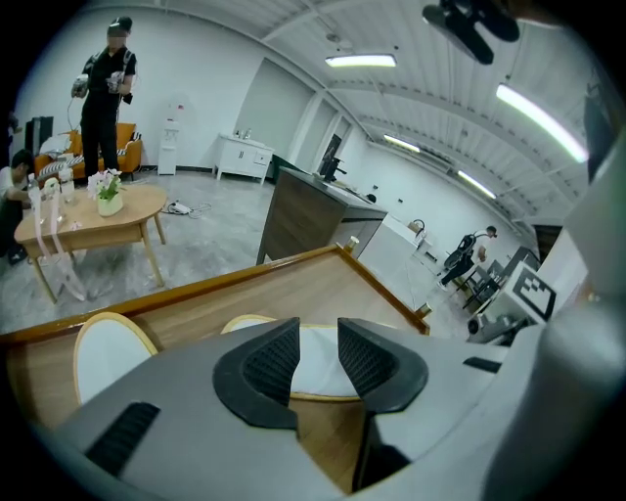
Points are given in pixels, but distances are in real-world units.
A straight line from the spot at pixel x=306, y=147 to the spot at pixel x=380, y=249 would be 3445 mm long.
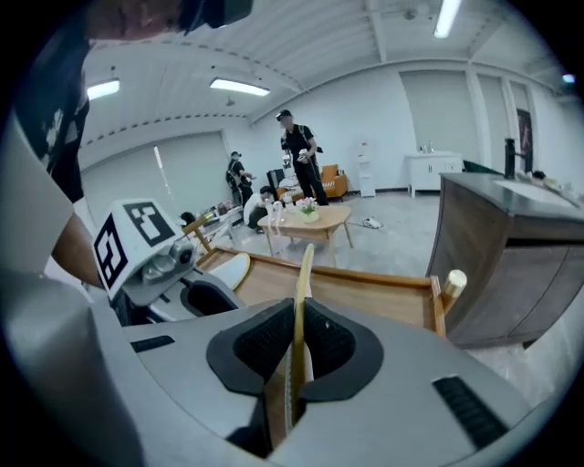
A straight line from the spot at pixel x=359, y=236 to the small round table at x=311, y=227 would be 794 mm long.
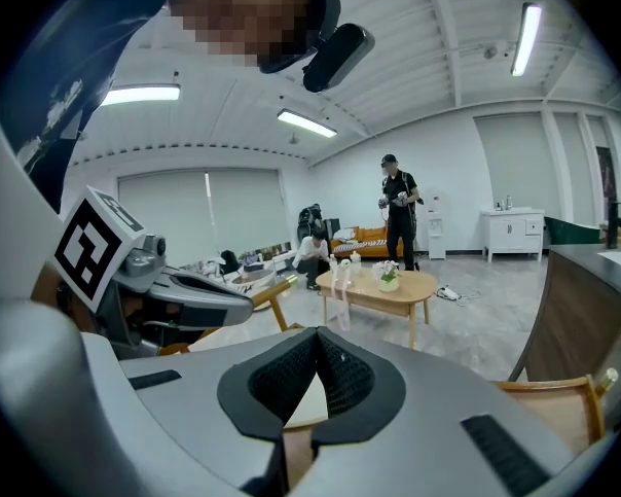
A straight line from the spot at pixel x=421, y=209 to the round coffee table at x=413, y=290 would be 2493 mm long.
